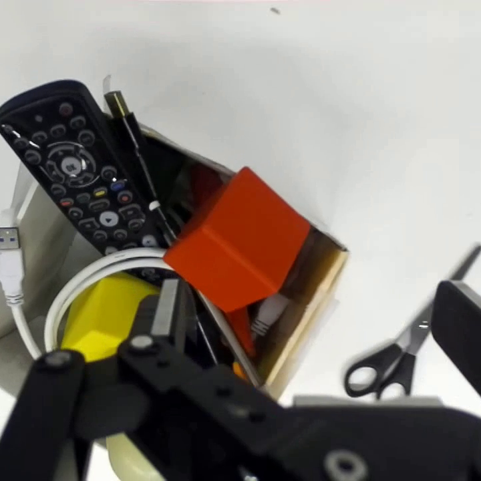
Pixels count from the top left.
(1) Seen from the camera, which is farther off, the black remote control or the yellow block at (103, 309)?
(a) the yellow block
(b) the black remote control
Solution: a
(2) How wide does the hand have to open to take the black remote control?
(a) 0.047 meters
(b) 0.022 meters
Solution: a
(3) What is the longest measurement of the black remote control?
(a) 0.069 meters
(b) 0.106 meters
Solution: b
(4) In three-dimensional space, how far apart are the yellow block at (103, 309) and the black remote control at (55, 129)?
(a) 0.157 meters
(b) 0.073 meters
(c) 0.230 meters
(d) 0.107 meters
Solution: d
